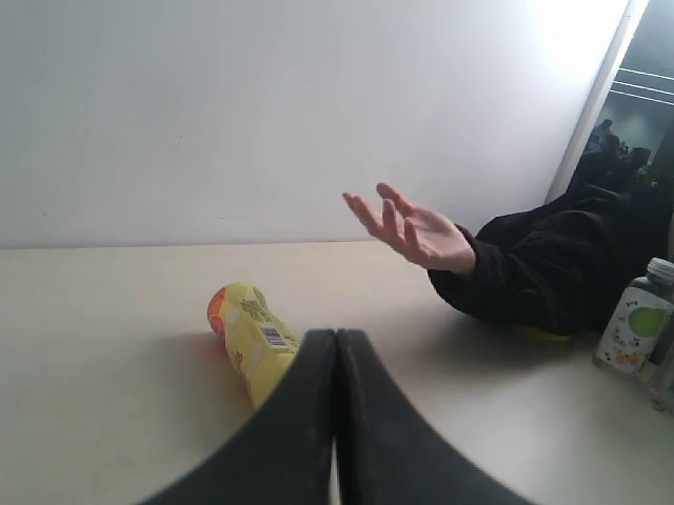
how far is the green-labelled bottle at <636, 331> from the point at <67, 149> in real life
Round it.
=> About 30 inches
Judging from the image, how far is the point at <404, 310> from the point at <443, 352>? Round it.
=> About 4 inches
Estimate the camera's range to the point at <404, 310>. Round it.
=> About 30 inches
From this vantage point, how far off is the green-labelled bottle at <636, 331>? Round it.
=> About 27 inches
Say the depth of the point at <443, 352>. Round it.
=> About 26 inches
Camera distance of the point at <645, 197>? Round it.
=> About 32 inches
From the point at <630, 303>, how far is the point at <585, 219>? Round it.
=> About 6 inches
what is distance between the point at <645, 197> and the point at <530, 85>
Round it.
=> About 17 inches
